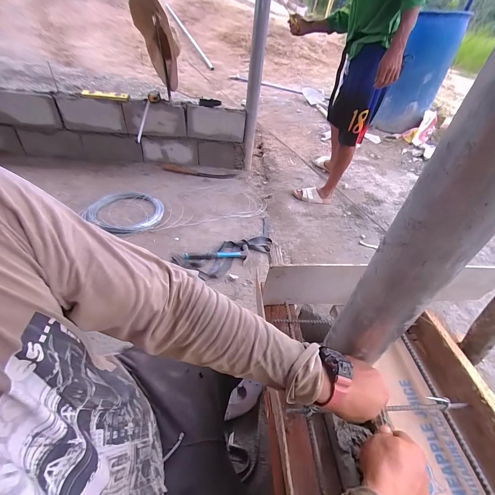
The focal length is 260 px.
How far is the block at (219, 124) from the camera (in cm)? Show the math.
Opposite edges: (187, 121), (244, 126)
Actual size ≈ 33.8 cm
Apparent size = sqrt((244 - 187)^2 + (126 - 121)^2) = 57 px
Distance from the camera = focal length * actual size / apparent size = 260 * 33.8 / 57 = 154.2 cm
